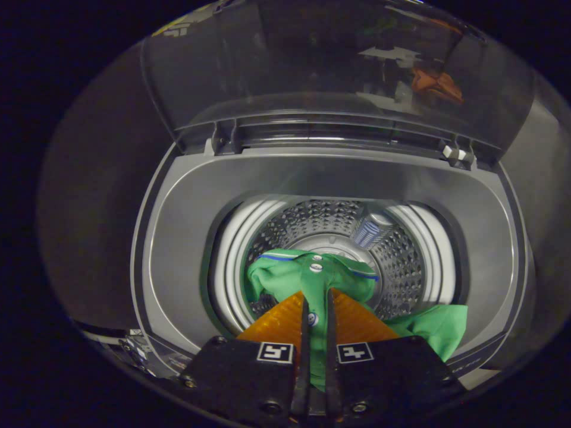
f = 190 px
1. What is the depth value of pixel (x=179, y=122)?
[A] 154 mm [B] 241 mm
[A] 154 mm
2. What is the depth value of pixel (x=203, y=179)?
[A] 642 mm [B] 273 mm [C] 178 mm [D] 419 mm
[C] 178 mm
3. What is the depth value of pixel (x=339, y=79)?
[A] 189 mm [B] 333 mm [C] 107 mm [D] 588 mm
[C] 107 mm
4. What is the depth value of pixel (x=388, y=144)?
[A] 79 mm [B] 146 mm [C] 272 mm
[B] 146 mm
